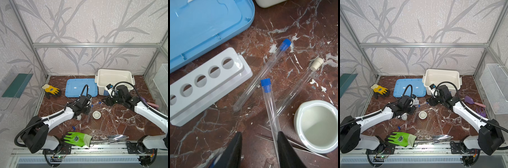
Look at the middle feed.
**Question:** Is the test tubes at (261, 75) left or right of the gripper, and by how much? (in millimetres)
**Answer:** Right 5 millimetres.

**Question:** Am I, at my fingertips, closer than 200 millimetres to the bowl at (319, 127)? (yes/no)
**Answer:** Yes.

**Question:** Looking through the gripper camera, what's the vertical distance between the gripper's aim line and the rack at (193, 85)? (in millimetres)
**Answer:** Up 27 millimetres.

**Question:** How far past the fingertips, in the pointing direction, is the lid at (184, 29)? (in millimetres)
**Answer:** 155 millimetres.

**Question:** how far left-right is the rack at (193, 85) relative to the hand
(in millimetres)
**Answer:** Left 90 millimetres.

